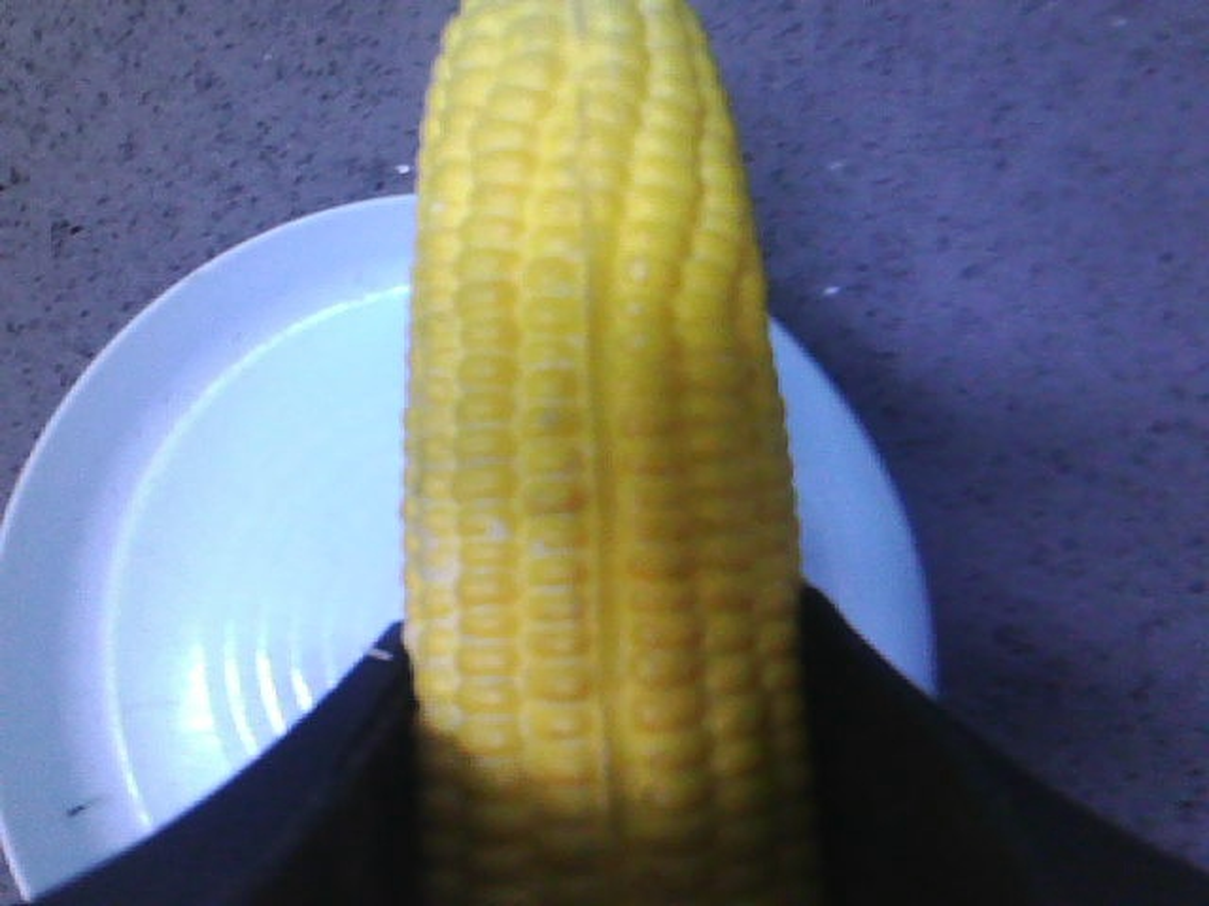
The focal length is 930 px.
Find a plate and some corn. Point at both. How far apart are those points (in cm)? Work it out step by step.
Plate: at (210, 569), depth: about 20.3 cm
Corn: at (595, 455), depth: about 9.3 cm
Offset across the image: about 8.8 cm
Depth offset = 20.3 - 9.3 = 11.0 cm
Distance = sqrt(offset across the image^2 + depth offset^2) = sqrt(8.8^2 + 11.0^2) = 14.1 cm
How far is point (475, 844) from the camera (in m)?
0.089
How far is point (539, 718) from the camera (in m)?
0.088
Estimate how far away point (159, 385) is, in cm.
20.2
